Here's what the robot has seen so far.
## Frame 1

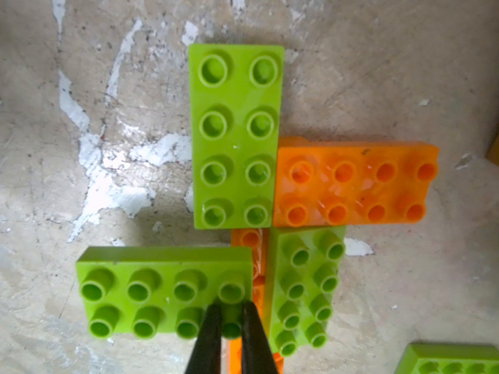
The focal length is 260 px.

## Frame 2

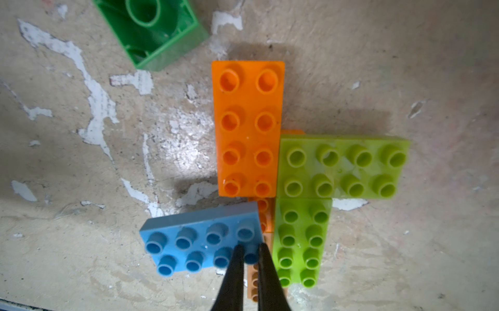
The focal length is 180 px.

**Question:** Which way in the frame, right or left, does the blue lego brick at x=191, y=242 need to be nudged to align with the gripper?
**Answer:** right

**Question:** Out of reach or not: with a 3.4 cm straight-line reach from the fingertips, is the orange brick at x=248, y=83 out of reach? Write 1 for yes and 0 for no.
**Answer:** 1

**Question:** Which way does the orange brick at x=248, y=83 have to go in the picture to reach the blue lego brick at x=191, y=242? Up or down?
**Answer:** down

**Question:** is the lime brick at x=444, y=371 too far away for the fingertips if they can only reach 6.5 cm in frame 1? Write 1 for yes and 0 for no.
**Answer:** 1

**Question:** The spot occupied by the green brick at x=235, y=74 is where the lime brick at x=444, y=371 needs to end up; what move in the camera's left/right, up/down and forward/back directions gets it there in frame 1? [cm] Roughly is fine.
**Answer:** left 13, up 14 and back 7

